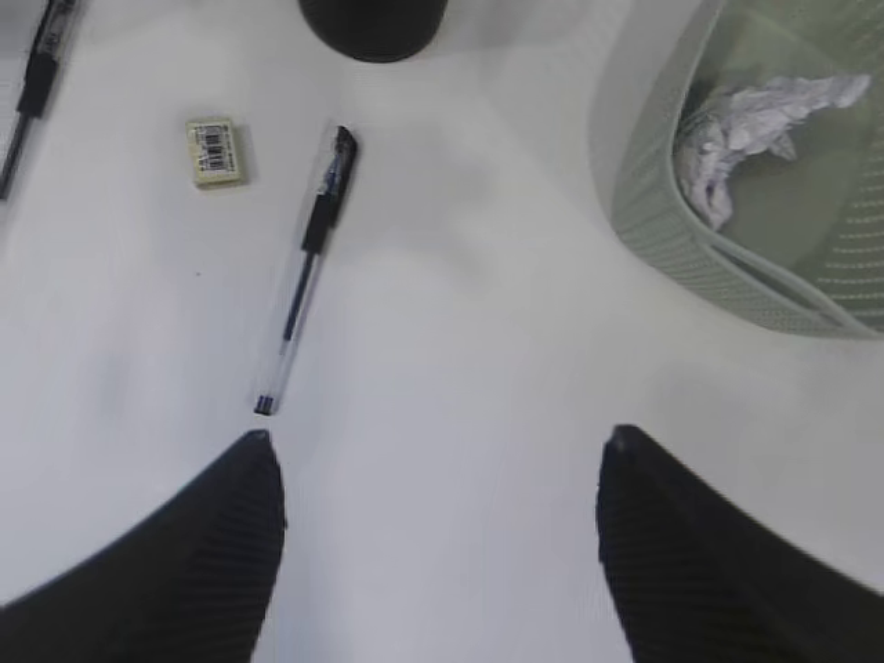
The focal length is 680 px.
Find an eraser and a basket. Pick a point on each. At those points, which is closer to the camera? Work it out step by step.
Eraser: pixel (214, 151), depth ≈ 33.3 cm
Basket: pixel (649, 181), depth ≈ 30.1 cm
Comparison: 30.1 < 33.3
Closer to the camera: basket
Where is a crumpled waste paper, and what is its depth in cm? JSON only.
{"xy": [746, 131], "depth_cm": 32.1}
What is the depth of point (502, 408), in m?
0.350
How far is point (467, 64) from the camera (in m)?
0.375
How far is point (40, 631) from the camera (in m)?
0.063
